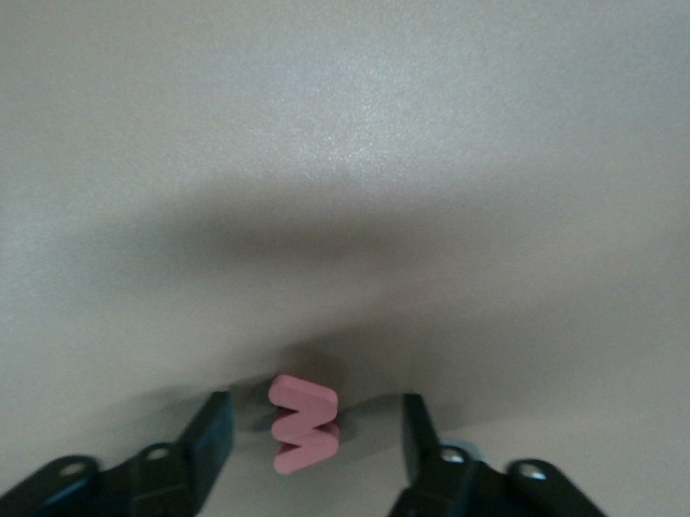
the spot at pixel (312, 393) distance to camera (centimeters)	14.9
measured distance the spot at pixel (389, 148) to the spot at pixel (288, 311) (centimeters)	6.8
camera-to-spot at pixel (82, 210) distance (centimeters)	14.4
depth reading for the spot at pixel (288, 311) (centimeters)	15.1
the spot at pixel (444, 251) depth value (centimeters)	14.7
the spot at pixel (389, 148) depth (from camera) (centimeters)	14.1
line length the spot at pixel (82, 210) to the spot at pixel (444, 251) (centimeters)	12.8
